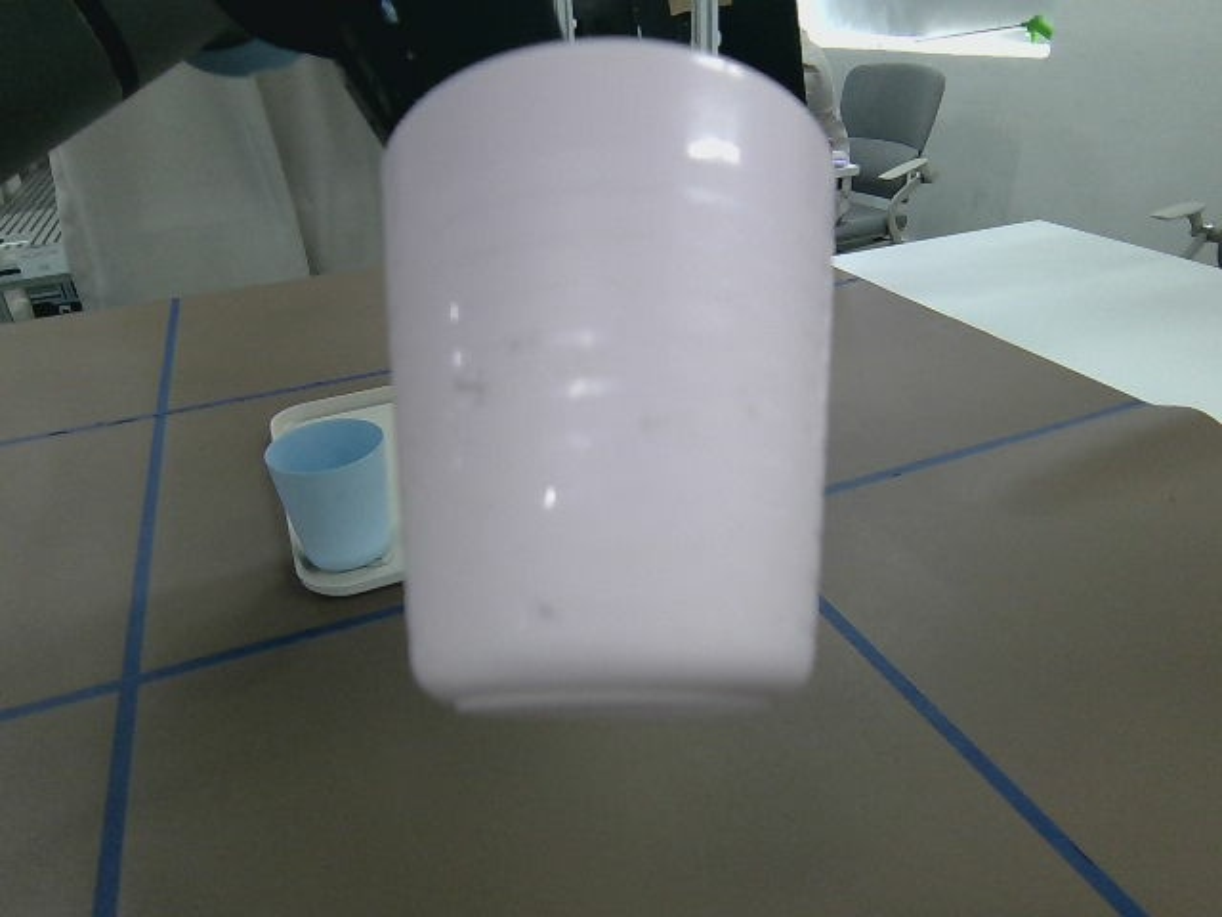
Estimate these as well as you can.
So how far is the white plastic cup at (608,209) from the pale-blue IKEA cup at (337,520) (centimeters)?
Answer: 48.2 cm
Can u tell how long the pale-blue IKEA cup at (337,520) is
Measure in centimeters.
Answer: 10.8 cm
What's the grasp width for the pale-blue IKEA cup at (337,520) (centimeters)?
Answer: 6.8 cm
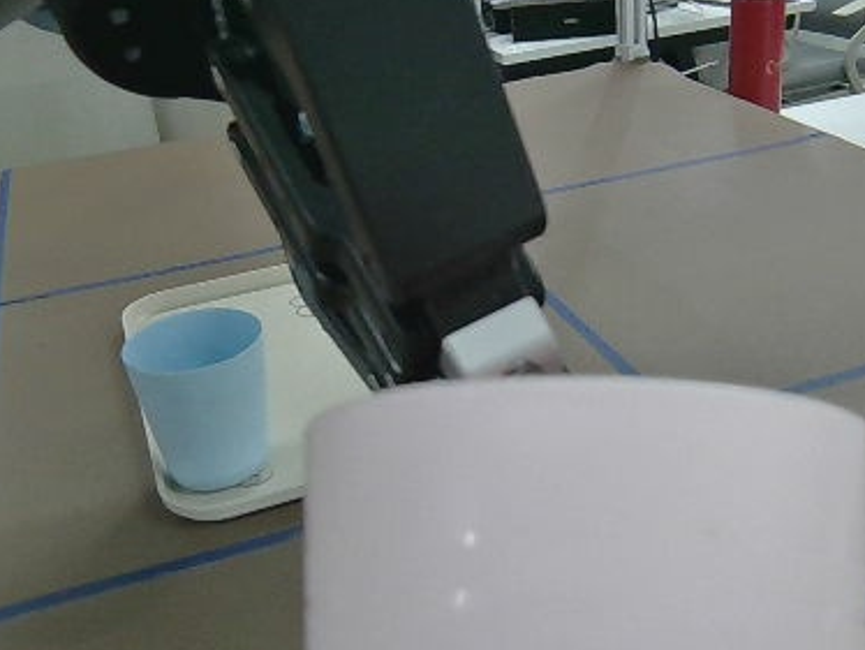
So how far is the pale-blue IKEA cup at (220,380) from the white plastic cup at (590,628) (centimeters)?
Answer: 48.7 cm
